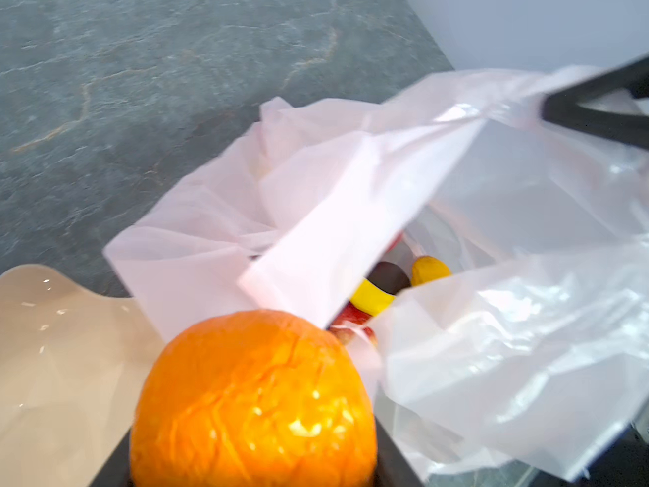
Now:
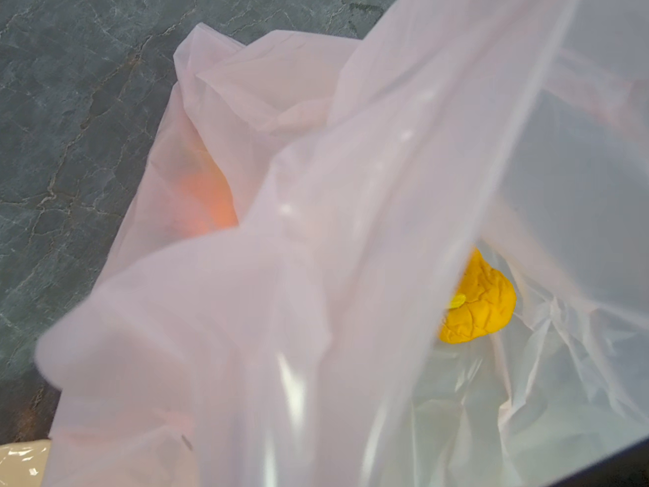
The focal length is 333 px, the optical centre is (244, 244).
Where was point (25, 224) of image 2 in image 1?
[132, 181]
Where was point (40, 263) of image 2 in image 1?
[133, 208]
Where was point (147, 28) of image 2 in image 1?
[242, 99]
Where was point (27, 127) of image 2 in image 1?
[153, 129]
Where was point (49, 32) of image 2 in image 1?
[183, 85]
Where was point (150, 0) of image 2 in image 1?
[247, 86]
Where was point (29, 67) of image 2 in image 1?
[165, 99]
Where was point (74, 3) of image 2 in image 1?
[202, 75]
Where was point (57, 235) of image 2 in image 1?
[150, 195]
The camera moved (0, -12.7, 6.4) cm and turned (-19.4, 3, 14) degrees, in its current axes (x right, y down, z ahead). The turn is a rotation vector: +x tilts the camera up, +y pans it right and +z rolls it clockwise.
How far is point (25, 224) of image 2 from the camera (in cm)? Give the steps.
In image 1: (132, 181)
Lens distortion: small
With the camera's turn undone = (132, 181) rotated by (19.4, -3, -14) degrees = (69, 87)
Parallax in y = 87 - 224 = -137 px
Pixels from centre = 87 - 244 = -157 px
Depth = (focal length × move down - pixels from centre × move ahead) / parallax = (333 × (-12.7) - (-157) × 6.4) / (-137) = (-4229.1 - (-1004.8)) / (-137) = -3224.3 / (-137) = 23.5 cm
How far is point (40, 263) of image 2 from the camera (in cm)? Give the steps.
In image 1: (133, 208)
Lens distortion: small
With the camera's turn undone = (133, 208) rotated by (19.4, -3, -14) degrees = (82, 119)
Parallax in y = 119 - 263 = -144 px
Pixels from centre = 119 - 244 = -125 px
Depth = (focal length × move down - pixels from centre × move ahead) / parallax = (333 × (-12.7) - (-125) × 6.4) / (-144) = (-4229.1 - (-800)) / (-144) = -3429.1 / (-144) = 23.8 cm
